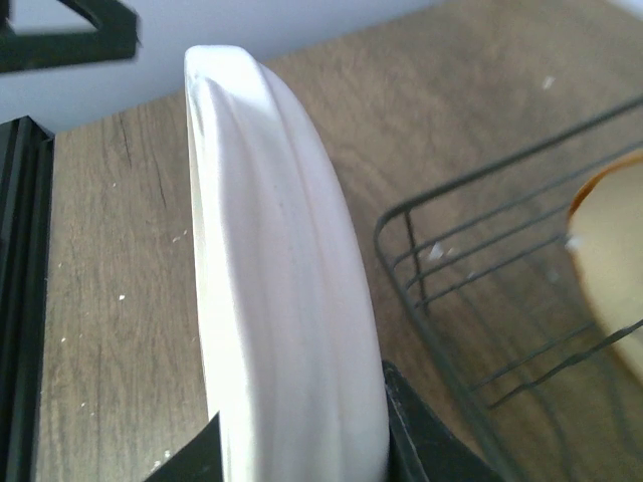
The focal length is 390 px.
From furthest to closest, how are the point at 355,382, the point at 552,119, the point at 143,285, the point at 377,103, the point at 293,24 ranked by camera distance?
the point at 293,24 > the point at 377,103 > the point at 552,119 > the point at 143,285 > the point at 355,382

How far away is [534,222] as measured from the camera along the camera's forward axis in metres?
0.320

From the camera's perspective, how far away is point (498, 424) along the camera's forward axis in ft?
0.800

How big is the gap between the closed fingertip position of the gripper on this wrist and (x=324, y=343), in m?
0.035

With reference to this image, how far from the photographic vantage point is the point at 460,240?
12.64 inches

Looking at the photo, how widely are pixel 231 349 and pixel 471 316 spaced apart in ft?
0.849

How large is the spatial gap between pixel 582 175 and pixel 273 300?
0.370 m

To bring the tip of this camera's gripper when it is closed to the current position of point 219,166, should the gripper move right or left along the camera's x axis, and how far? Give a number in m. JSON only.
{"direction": "left", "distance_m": 0.019}

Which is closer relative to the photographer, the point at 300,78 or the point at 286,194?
the point at 286,194

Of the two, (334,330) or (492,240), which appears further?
(492,240)

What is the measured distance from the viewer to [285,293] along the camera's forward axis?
0.065 metres

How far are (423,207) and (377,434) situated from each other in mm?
297

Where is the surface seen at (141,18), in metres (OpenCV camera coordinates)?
(-0.222, -0.277, 0.482)

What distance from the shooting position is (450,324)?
0.929ft

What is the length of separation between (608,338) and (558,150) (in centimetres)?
18.7

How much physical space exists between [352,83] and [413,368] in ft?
1.084

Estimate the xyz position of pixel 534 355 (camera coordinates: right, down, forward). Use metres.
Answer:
(0.146, 0.078, 0.263)

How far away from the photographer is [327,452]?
6.1cm

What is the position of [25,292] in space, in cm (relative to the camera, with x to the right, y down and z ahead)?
(-27.1, 4.8, 35.8)

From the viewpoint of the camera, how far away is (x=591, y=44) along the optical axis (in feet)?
1.429

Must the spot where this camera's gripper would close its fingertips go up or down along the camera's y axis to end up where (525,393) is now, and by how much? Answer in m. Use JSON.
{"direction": "down", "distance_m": 0.064}

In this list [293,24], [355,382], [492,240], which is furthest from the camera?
[293,24]

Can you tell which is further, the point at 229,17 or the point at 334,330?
the point at 229,17

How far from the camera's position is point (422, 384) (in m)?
0.264

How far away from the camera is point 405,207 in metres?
0.207

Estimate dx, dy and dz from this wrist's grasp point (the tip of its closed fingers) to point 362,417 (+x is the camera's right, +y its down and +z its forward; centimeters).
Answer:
(0.5, -0.5, -3.1)

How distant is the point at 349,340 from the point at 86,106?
0.609 metres
